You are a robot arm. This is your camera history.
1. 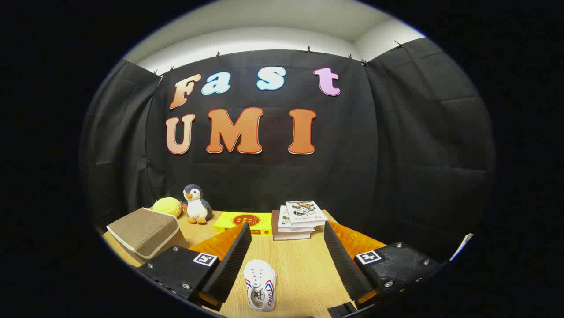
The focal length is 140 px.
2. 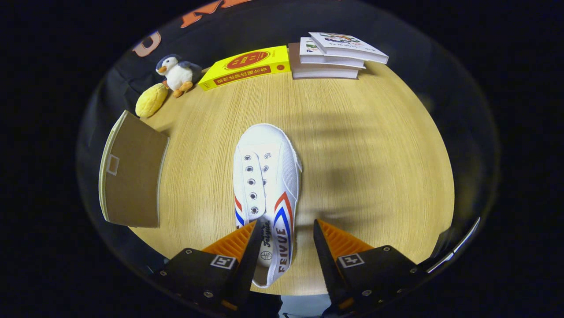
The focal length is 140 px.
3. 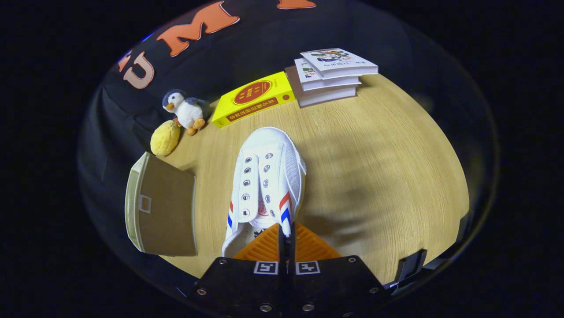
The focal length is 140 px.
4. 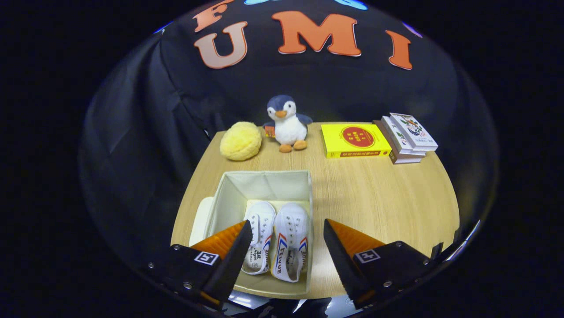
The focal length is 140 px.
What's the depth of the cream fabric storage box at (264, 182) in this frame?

About 31.8 centimetres.

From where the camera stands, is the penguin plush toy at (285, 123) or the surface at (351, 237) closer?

Should be the surface at (351, 237).

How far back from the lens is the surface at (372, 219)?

It's about 32.0 centimetres away.

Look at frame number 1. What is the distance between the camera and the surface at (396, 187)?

Looks like 75.3 centimetres.

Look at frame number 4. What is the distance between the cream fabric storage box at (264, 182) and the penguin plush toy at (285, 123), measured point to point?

That's roughly 26.6 centimetres.

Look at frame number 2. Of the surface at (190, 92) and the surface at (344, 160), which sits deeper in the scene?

The more distant is the surface at (190, 92).

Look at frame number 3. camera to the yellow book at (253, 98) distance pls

Estimated at 36.9 centimetres.

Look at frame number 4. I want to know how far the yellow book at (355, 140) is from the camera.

49.2 centimetres.

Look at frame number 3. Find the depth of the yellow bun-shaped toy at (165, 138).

The yellow bun-shaped toy at (165, 138) sits about 41.4 centimetres away.

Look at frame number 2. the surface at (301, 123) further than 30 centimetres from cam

no

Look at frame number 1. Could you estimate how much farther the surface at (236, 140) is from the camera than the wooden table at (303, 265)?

Roughly 48.8 centimetres farther from the camera.

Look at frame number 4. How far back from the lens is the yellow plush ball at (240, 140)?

Roughly 46.7 centimetres from the viewpoint.

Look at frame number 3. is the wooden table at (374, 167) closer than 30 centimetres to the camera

yes

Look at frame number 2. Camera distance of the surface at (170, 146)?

That's 27.3 centimetres.

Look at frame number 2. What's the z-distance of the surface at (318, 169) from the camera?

Close to 19.4 centimetres.

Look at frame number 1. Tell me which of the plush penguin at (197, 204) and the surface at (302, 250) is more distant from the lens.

My answer is the plush penguin at (197, 204).

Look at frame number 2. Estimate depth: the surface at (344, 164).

The camera is 19.0 centimetres from the surface at (344, 164).

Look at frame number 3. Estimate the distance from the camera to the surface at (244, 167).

16.2 centimetres or so.

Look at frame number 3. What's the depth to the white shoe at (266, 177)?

Roughly 14.9 centimetres from the viewpoint.

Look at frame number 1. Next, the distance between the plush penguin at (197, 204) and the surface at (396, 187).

Roughly 117.5 centimetres.

